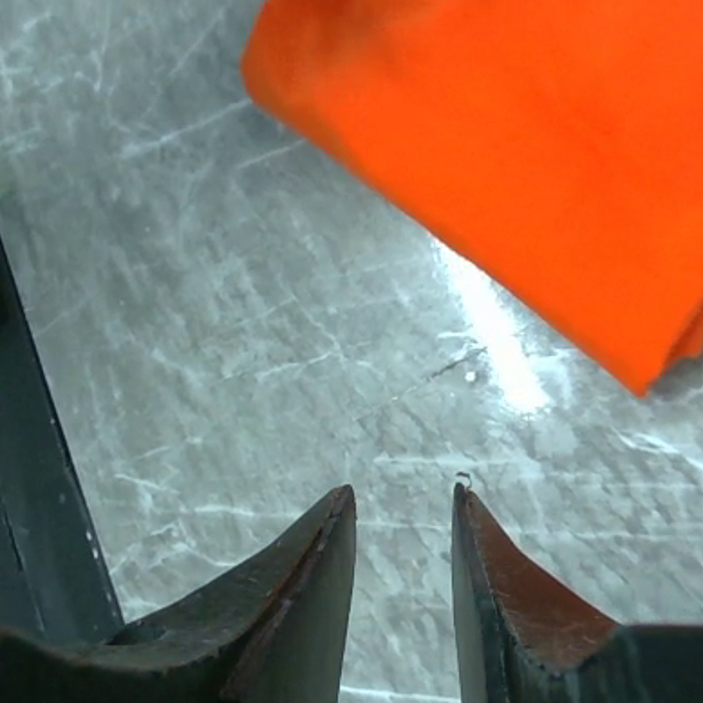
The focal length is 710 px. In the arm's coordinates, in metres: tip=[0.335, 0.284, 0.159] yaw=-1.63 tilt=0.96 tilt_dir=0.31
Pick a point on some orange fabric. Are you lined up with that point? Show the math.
Orange fabric: at (615, 149)
Where the gripper would land if lowered vertically: (585, 461)
Error right in the image ≈ 0.019 m
Error up in the image ≈ 0.109 m
Image right, in the arm's axes = (cos(yaw), sin(yaw)) = (cos(-1.63), sin(-1.63)) = (-0.059, -0.998)
Image up, in the arm's axes = (-sin(yaw), cos(yaw)) = (0.998, -0.059)
Move = error right × image right + error up × image up = 0.019 × (-0.059, -0.998) + 0.109 × (0.998, -0.059) = (0.108, -0.025) m
Target = tip + move = (0.335, 0.284) + (0.108, -0.025) = (0.443, 0.259) m
Distance to move = √(0.108² + (-0.025)²) = 0.111 m
Lined up (within 0.02 m)? 0.111 ≥ 0.02, so no
